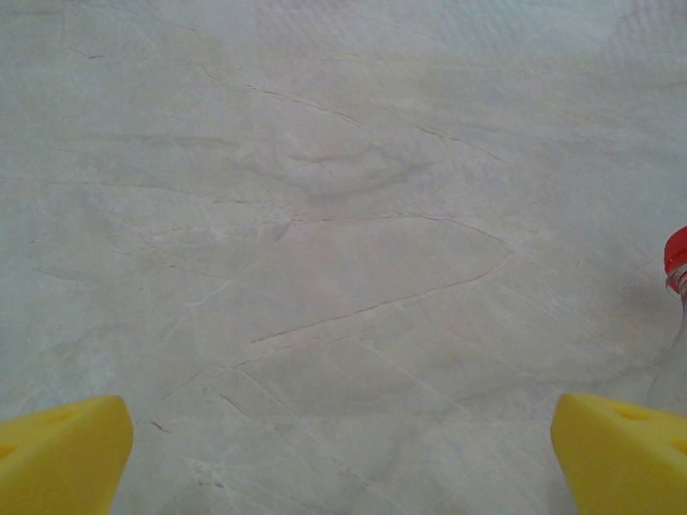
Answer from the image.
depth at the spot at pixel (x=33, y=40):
260 millimeters
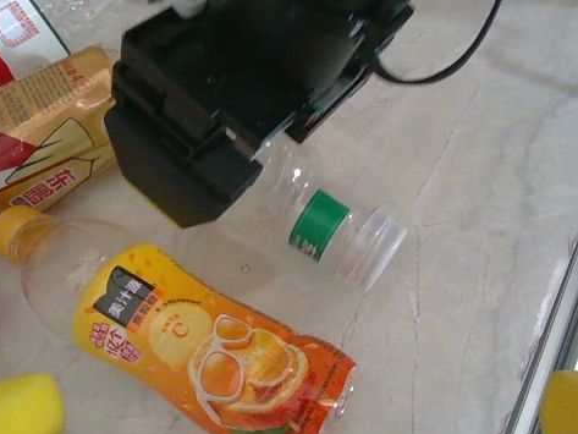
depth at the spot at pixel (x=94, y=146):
275 millimeters
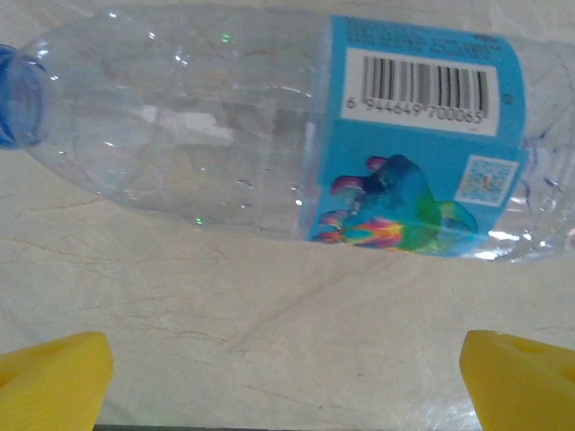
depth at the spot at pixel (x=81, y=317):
196 millimeters
